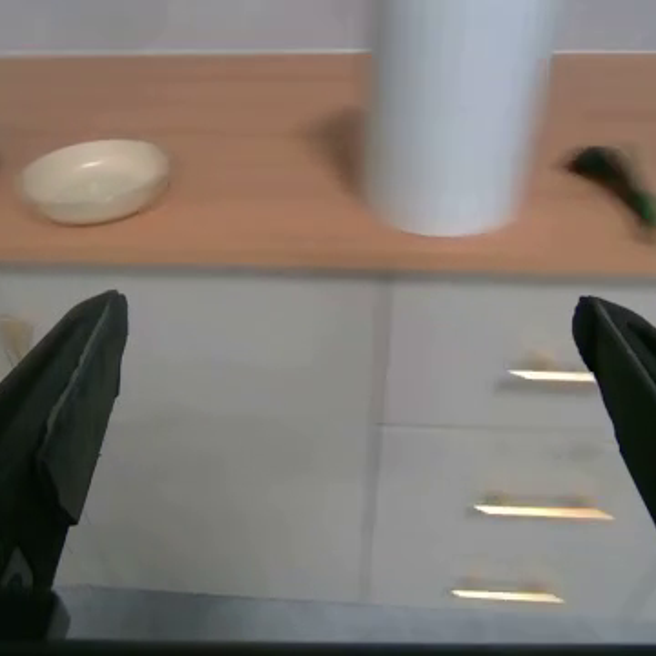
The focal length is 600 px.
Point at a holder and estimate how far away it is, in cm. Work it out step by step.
Location: (456, 115)
Edge pixels: (367, 111), (536, 121)
Size in the image = √((536 − 367)² + (121 − 111)²) = 169 px
True size ≈ 13.1 cm
Distance = focal length × true size ÷ size in the image = 600 × 13.1 ÷ 169 = 46.5 cm
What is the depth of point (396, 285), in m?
0.52
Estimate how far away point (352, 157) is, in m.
0.62
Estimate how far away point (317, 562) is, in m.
0.90
